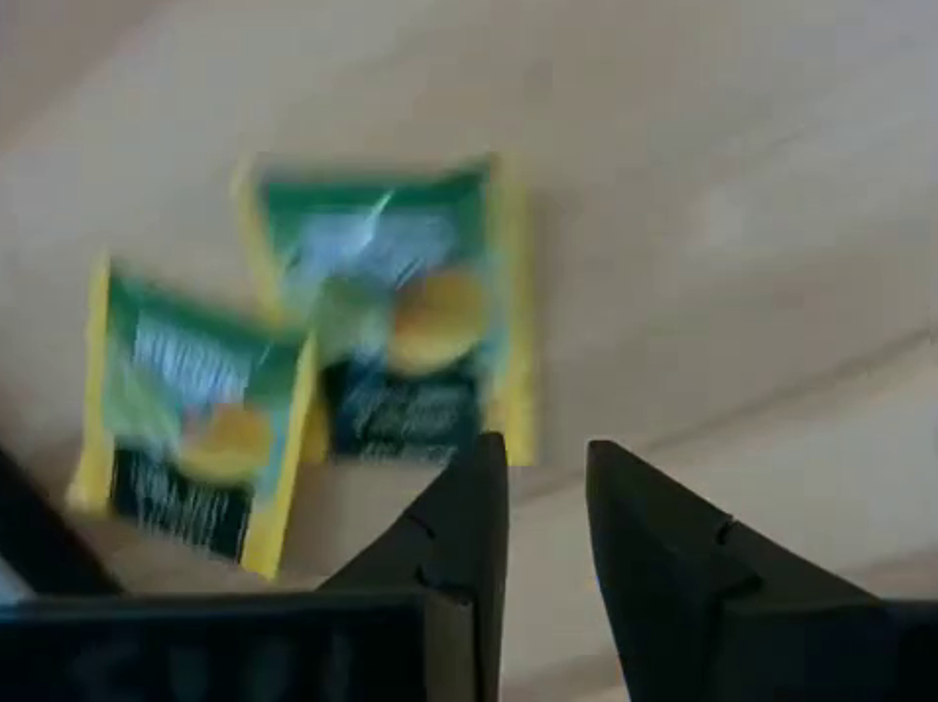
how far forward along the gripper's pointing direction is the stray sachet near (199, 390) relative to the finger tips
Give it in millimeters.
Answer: I'd say 56 mm.
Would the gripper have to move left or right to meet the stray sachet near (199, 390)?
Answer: Easy: left.
